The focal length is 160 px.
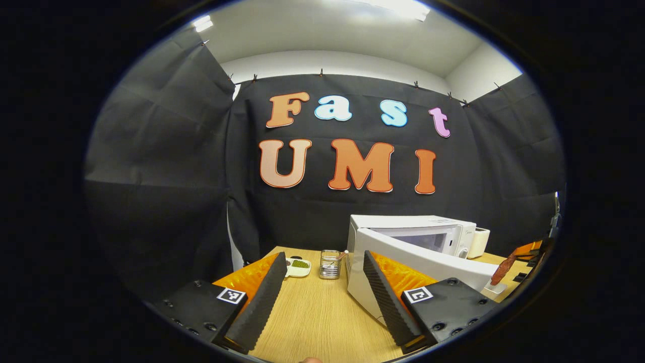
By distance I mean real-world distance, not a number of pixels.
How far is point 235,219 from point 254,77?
1217 mm

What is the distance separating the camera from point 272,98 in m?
0.918

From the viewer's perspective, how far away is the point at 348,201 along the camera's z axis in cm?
84.9

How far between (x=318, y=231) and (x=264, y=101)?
39.46 inches

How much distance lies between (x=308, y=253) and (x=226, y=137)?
892 millimetres

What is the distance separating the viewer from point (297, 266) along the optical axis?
1.798 ft

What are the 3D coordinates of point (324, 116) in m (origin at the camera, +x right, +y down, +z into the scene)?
(0.015, -0.473, 0.907)

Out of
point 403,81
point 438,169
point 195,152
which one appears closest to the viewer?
point 195,152

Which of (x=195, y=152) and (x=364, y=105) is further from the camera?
(x=364, y=105)

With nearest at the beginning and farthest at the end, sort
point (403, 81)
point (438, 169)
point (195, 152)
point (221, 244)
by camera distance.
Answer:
point (195, 152) < point (221, 244) < point (438, 169) < point (403, 81)

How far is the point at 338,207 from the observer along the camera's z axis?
33.38 inches

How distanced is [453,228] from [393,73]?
139.5 cm

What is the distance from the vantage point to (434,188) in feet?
2.727

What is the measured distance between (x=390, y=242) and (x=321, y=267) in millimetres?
354

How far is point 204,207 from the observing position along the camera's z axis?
25.05 inches

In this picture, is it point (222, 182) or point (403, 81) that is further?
point (403, 81)

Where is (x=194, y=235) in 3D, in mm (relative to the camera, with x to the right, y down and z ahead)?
(-607, 278, 552)

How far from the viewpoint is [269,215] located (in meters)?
0.870

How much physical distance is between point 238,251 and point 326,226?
62.1 centimetres

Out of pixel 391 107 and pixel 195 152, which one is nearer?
pixel 195 152

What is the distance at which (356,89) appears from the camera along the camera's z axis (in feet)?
3.045

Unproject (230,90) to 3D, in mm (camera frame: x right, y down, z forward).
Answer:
(-651, -756, 822)

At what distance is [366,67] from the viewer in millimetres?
972
